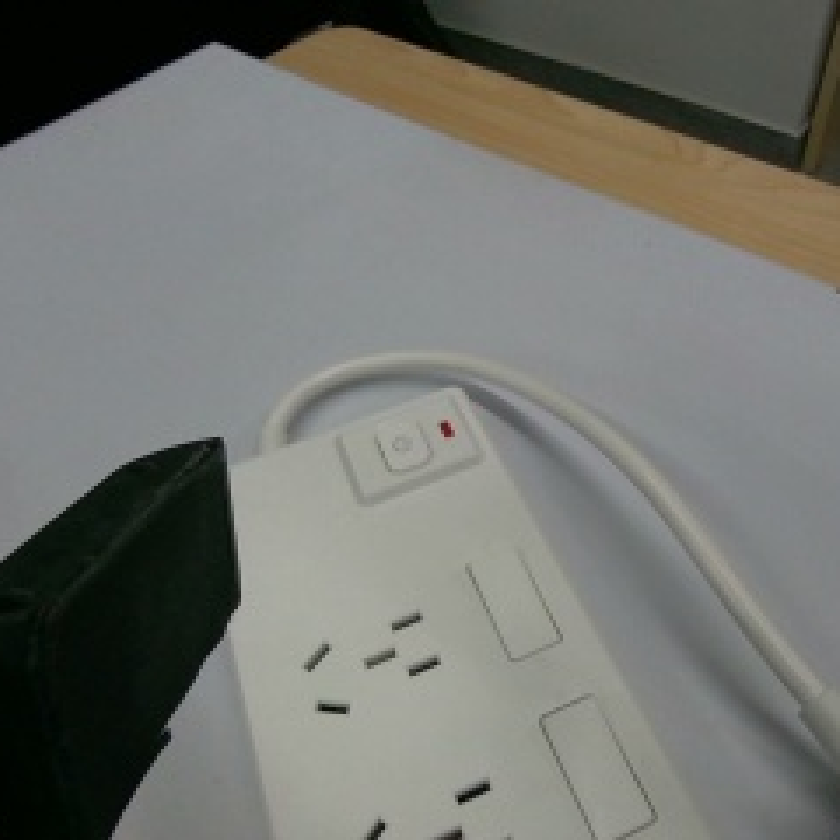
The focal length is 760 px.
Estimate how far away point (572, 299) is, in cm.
29.9
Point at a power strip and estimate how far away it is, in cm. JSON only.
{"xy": [453, 726], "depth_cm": 17.3}
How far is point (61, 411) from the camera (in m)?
0.280
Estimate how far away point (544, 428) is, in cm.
26.0
